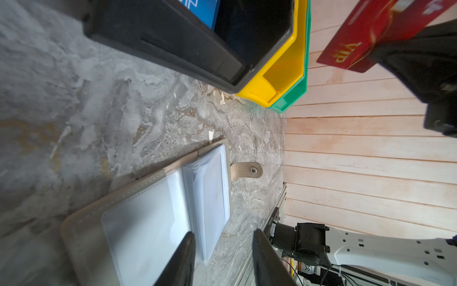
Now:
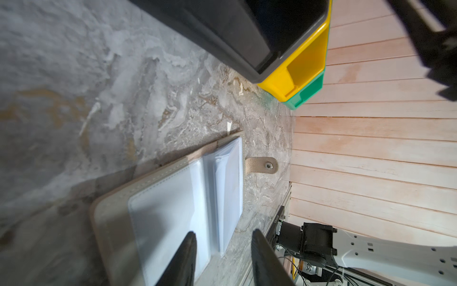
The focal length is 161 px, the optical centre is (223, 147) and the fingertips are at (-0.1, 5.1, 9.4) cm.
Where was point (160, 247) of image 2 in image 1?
[138, 256]
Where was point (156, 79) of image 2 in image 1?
[129, 98]
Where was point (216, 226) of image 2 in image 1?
[198, 234]
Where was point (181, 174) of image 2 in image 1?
[158, 186]
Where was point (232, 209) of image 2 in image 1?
[216, 216]
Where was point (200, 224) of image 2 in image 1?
[182, 232]
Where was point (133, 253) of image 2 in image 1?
[109, 265]
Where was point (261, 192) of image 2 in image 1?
[251, 195]
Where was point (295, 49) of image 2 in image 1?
[267, 61]
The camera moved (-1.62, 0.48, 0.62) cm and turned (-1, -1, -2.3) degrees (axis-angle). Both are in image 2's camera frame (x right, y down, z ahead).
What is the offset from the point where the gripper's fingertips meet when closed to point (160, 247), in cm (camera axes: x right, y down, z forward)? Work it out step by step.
Same point in image 1: (138, 256)
Lens distortion: small
Without the rotation = (138, 256) rotated by (1, 1, 2.3) degrees = (138, 248)
Parallax in x = 138 - 160 = -22 px
Pixels from centre = 138 - 223 = -85 px
Depth = (focal length * move right - pixels from centre * move ahead) / parallax = (161 * (-1.62) - (-85) * 0.62) / (-22) = (-260.82 - (-52.7)) / (-22) = -208.12 / (-22) = 9.5 cm
Right of the camera: about -3.7 cm
Down from the camera: about 5.5 cm
From the fingertips = (right, down, depth) - fingertips = (-3.7, 5.5, 9.5) - (-0.1, 5.1, 9.4) = (-3.6, 0.4, 0.1) cm
Between the fingers? maybe
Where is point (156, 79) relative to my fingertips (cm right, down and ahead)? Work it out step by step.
Same point in image 1: (129, 98)
Lens distortion: small
Without the rotation = (129, 98) rotated by (1, 1, 2.3) degrees = (134, 92)
Parallax in x = 134 - 156 = -22 px
Pixels from centre = 134 - 223 = -89 px
Depth = (focal length * move right - pixels from centre * move ahead) / parallax = (161 * (-1.62) - (-89) * 0.62) / (-22) = (-260.82 - (-55.18)) / (-22) = -205.64 / (-22) = 9.3 cm
Right of the camera: about -3.9 cm
Down from the camera: about -3.7 cm
From the fingertips = (right, down, depth) - fingertips = (-3.9, -3.7, 9.3) - (-0.1, 5.1, 9.4) = (-3.8, -8.8, -0.1) cm
Between the fingers? no
